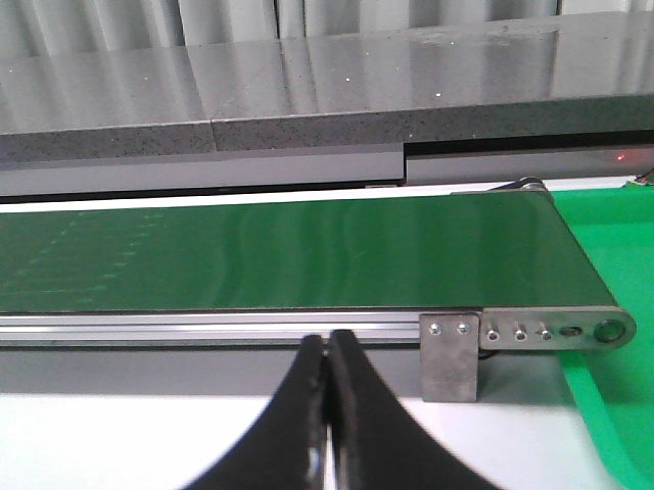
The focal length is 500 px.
<question>How much extra distance from the camera does the green tray at pixel (613, 256) have compared with pixel (285, 407), in inches?</question>
<answer>13.4</answer>
<question>distance from camera to pixel (248, 290), in inches?</question>
<answer>12.6</answer>
<question>Depth difference? pixel (178, 147) vs. pixel (635, 378). Give it in inches.</question>
<answer>11.1</answer>
<question>What distance separates pixel (203, 39) from the camera, in inches?</question>
<answer>45.4</answer>
<question>Tell me the distance from the viewpoint to pixel (529, 222). Give it in inches.</question>
<answer>14.2</answer>
<question>Given 30 inches, is pixel (473, 232) nearer the camera than that?</question>
<answer>Yep.</answer>
